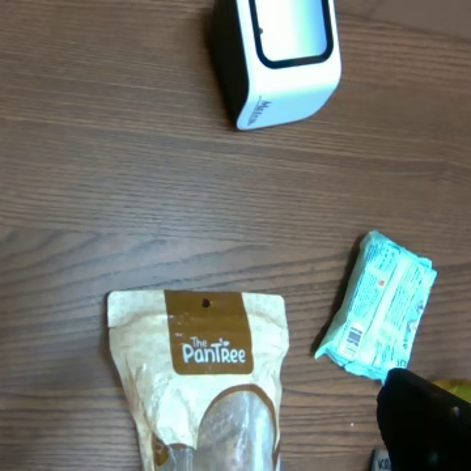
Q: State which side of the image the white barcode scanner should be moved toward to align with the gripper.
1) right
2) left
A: 2
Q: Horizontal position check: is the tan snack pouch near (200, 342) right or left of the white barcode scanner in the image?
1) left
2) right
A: 1
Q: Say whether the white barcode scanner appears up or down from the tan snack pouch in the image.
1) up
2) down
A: 1
